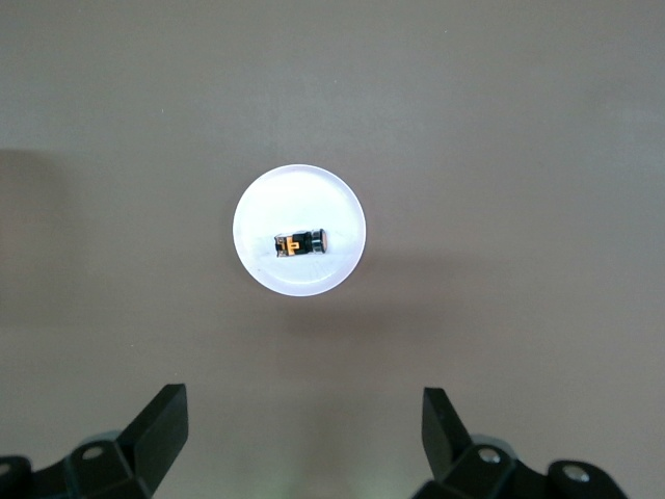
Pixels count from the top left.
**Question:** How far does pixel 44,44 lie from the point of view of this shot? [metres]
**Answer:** About 0.539 metres.

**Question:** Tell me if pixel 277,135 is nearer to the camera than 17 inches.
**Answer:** No.

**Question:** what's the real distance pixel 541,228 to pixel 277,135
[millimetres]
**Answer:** Around 399 millimetres, point to point.

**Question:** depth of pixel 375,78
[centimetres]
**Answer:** Maybe 54.4 centimetres.

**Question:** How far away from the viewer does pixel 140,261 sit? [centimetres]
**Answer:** Looks like 58.8 centimetres.

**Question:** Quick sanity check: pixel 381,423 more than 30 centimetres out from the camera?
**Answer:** Yes.

